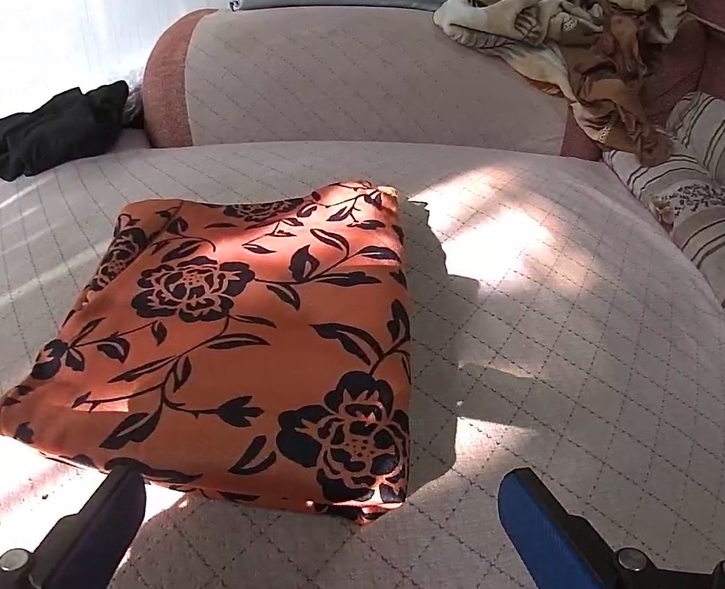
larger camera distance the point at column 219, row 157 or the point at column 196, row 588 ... the point at column 219, row 157
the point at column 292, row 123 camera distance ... 62.9 cm
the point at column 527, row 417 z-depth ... 25.7 cm
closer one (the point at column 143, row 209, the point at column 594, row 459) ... the point at column 594, row 459
